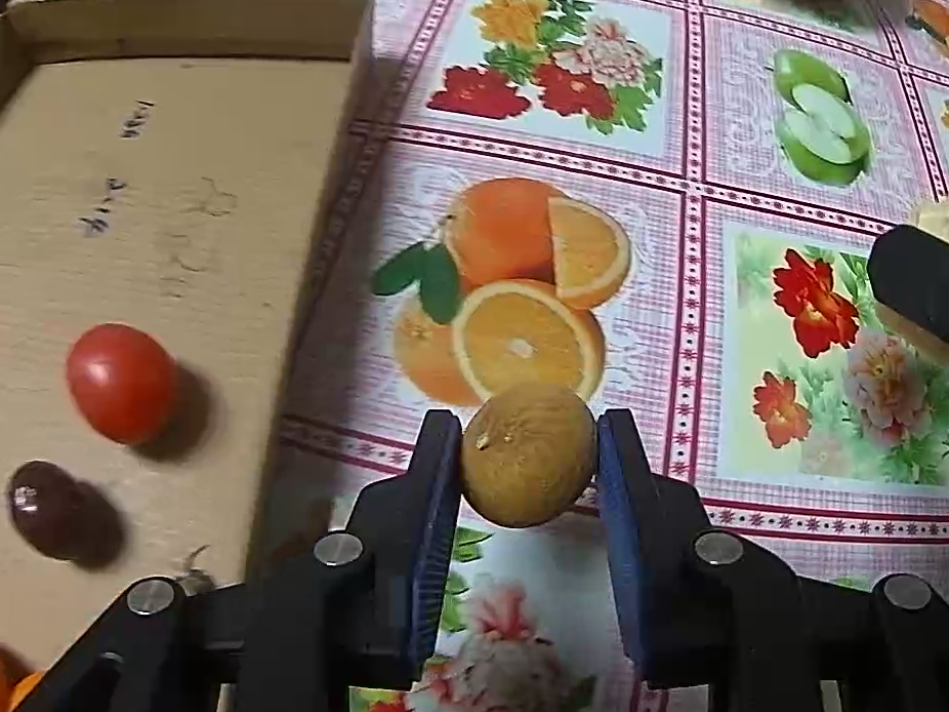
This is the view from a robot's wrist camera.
How far is the green fruit at <793, 67> from me, looking through this camera? Reply in plain English. From the lens, the green fruit at <793, 67> is about 280 millimetres away.
the dull yellow round fruit at <532, 442>, width
Reply in plain English. The true width of the dull yellow round fruit at <532, 442> is 25 millimetres.
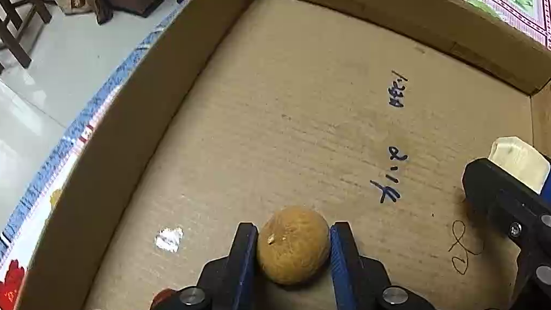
How far is the tan round fruit at <296, 237> from me, looking through this camera? Reply in plain English. From the lens, the tan round fruit at <296, 237> is about 109 millimetres away.
the tan round fruit at <296, 237>, width
Reply in plain English. The true width of the tan round fruit at <296, 237> is 25 millimetres.
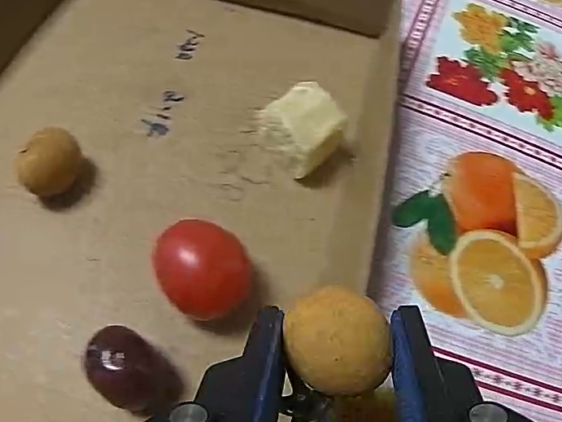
How far is the red tomato at <200, 261> from me, looking through this camera? Reply in plain English. From the lens, the red tomato at <200, 261> is about 157 millimetres away.
the red tomato at <200, 261>, width
Reply in plain English. The true width of the red tomato at <200, 261> is 30 millimetres.
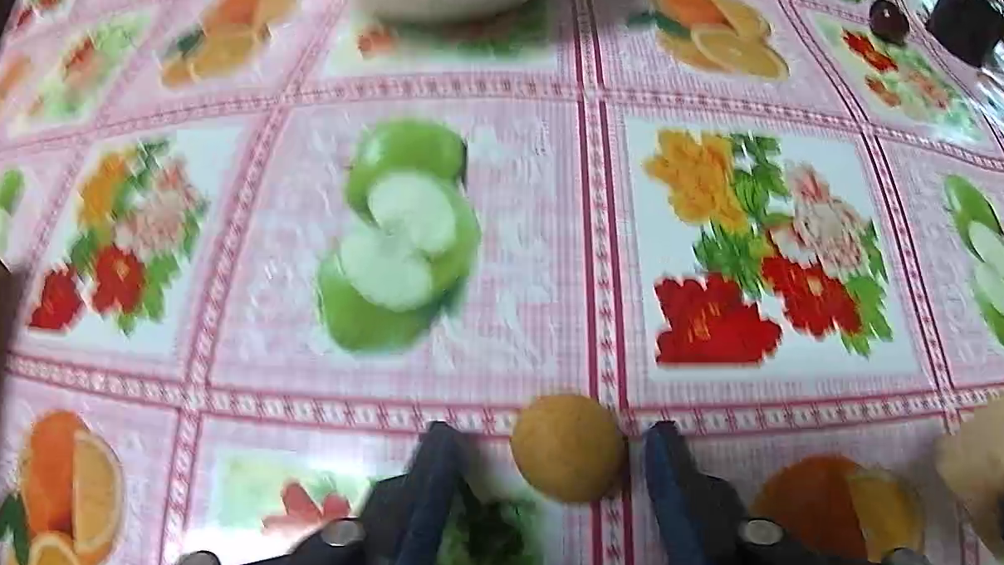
How far is the tan round fruit at <568, 445> from me, looking through this camera? Reply in plain English. From the lens, the tan round fruit at <568, 445> is about 109 millimetres away.
